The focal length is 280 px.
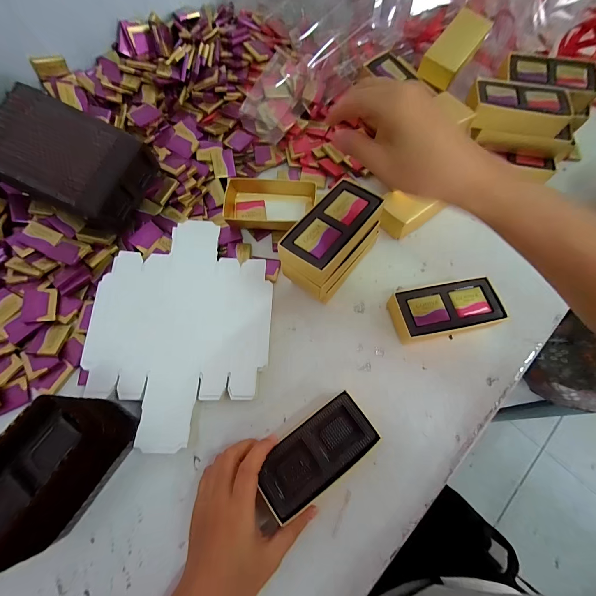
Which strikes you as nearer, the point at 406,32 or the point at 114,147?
the point at 114,147

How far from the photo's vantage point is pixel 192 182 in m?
0.38

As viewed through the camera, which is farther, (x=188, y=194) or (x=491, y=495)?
(x=491, y=495)

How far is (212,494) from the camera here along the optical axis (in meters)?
0.24

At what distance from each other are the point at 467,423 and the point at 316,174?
0.38 metres

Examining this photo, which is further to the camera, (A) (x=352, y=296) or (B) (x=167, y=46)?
(B) (x=167, y=46)

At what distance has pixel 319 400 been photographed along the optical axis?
30.0cm

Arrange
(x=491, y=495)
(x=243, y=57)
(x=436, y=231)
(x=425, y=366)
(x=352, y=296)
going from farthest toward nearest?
(x=491, y=495)
(x=243, y=57)
(x=436, y=231)
(x=352, y=296)
(x=425, y=366)

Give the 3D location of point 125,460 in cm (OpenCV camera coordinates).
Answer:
(-17.6, 16.6, 28.1)

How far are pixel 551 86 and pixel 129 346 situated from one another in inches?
24.36

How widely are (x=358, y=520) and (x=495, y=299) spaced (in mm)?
269

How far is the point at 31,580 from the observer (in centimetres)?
24.6

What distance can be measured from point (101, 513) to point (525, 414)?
36.55 inches

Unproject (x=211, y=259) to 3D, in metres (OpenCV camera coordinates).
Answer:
(-0.106, -0.047, 0.337)

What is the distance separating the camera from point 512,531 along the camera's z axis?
887 mm

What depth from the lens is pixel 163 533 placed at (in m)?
0.26

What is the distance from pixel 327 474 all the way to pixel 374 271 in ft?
0.78

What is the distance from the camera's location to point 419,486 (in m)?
0.27

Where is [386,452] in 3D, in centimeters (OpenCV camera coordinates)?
(8.9, 15.6, 27.9)

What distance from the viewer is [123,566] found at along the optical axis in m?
0.25

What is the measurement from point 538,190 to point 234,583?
1.140ft

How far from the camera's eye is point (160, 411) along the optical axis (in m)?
0.28

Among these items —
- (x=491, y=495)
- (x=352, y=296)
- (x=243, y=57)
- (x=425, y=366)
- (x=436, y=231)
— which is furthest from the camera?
(x=491, y=495)
